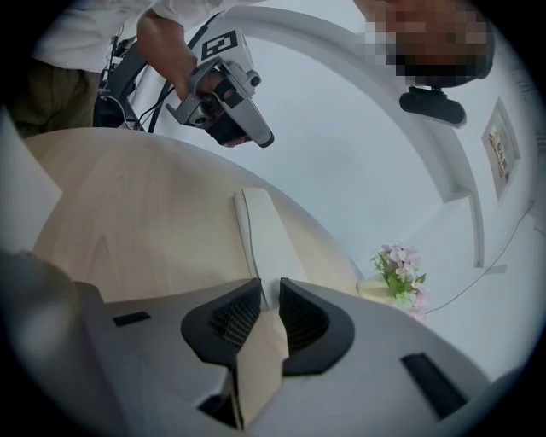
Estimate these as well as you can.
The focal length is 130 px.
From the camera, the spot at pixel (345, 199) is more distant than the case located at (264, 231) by 404 mm.
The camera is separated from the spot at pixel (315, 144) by 469 mm.
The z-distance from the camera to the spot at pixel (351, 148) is 457 mm.
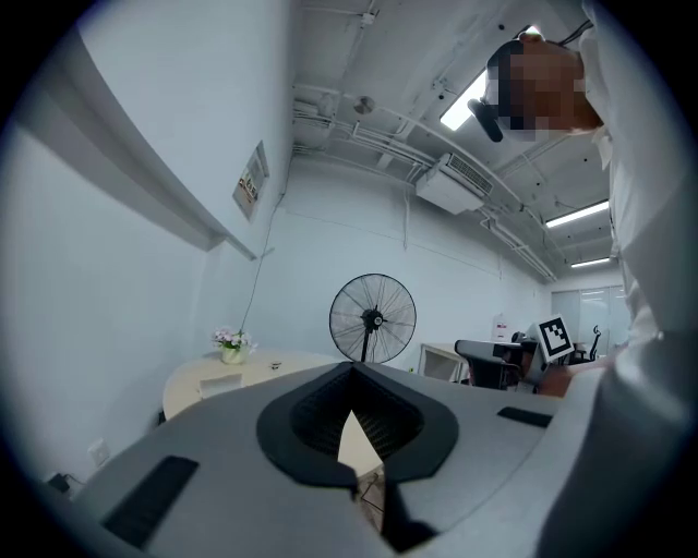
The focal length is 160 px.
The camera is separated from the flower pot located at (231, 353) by 661 mm.
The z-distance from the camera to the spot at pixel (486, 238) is 2757 mm.
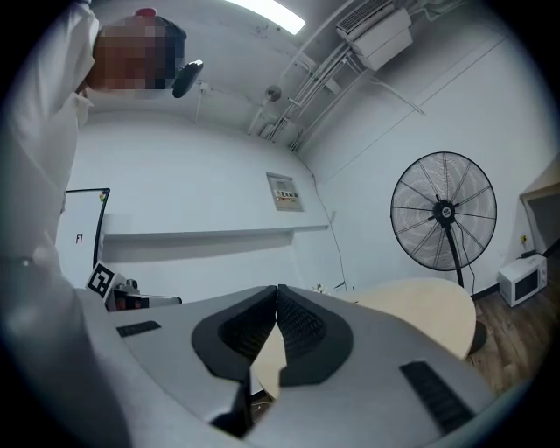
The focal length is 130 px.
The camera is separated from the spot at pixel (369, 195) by 1431 mm.
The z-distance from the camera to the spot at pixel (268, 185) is 1490 mm.
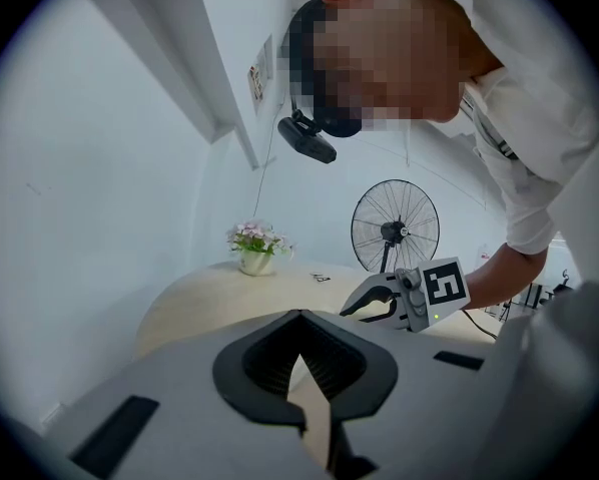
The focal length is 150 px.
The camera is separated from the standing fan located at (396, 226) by 1047 mm.
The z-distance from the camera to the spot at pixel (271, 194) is 1476 mm.
